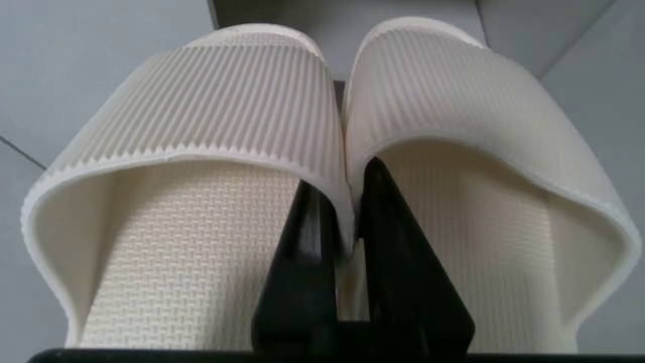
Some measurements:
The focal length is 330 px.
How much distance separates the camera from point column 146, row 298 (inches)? 4.5in
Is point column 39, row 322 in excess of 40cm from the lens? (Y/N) Y
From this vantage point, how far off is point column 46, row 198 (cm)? 9.2cm
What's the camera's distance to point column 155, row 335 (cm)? 10.8cm
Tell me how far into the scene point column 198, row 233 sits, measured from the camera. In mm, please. 124mm
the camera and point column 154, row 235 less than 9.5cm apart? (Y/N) N
